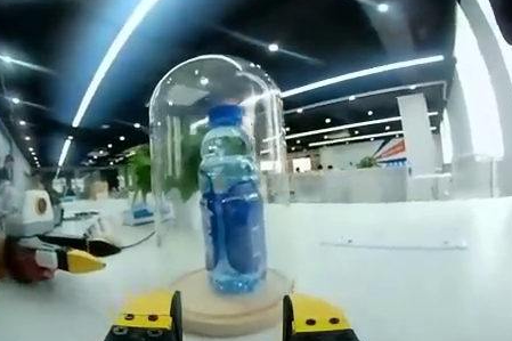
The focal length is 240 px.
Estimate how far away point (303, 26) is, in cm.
255.2
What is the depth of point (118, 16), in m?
2.072
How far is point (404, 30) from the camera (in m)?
2.194
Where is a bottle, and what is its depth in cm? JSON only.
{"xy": [232, 204], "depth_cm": 24.2}
